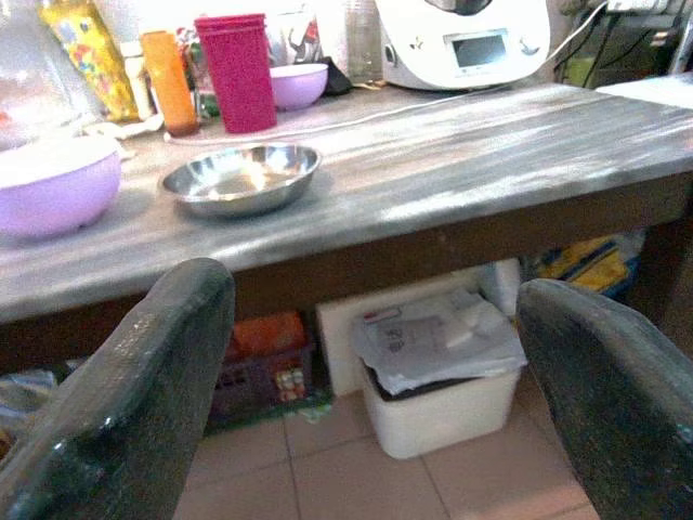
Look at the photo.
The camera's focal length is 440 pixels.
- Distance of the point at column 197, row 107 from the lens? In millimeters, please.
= 778
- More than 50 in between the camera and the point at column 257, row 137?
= no
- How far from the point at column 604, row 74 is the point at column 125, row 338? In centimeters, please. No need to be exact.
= 111
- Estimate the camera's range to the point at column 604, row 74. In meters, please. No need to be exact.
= 0.93
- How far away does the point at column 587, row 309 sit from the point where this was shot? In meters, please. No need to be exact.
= 0.08
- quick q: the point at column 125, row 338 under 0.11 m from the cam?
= yes
